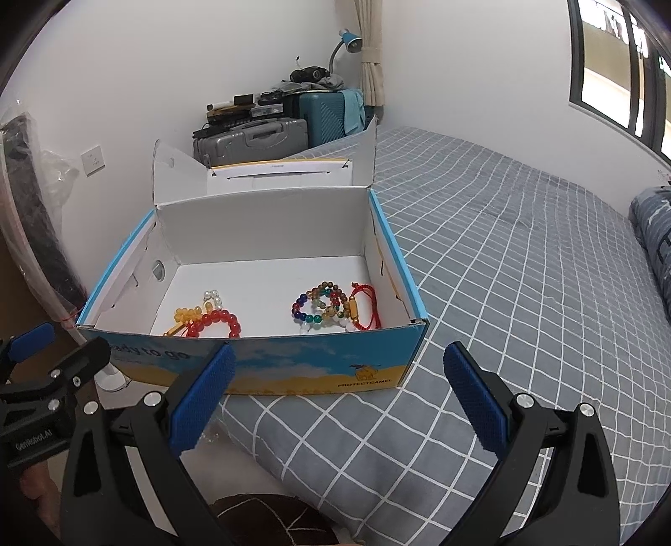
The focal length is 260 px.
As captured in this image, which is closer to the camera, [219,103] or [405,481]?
[405,481]

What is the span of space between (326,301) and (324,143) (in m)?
0.976

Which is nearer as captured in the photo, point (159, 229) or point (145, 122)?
point (159, 229)

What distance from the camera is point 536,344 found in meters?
0.281

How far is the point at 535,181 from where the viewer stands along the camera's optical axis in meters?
0.804

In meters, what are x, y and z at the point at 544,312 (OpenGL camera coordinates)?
(0.332, -0.064, -0.327)

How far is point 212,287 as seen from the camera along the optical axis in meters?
0.361

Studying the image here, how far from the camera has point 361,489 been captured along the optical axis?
17.0 cm

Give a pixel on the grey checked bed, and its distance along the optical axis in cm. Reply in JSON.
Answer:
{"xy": [524, 273], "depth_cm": 41.2}

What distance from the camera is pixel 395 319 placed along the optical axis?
0.828 ft

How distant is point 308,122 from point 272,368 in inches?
43.36

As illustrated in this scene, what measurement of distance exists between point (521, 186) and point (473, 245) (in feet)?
1.987

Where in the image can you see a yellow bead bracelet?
(189, 313)

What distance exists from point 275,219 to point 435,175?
0.656m

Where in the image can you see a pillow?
[654,239]

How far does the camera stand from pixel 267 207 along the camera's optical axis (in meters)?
0.350

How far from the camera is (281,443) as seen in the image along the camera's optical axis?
0.207 metres

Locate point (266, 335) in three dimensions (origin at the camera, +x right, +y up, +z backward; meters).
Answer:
(-0.094, -0.075, -0.301)

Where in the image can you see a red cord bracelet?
(369, 302)

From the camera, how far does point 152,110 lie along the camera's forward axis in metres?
0.635

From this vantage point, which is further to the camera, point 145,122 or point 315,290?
point 145,122

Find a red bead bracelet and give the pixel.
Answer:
(215,317)
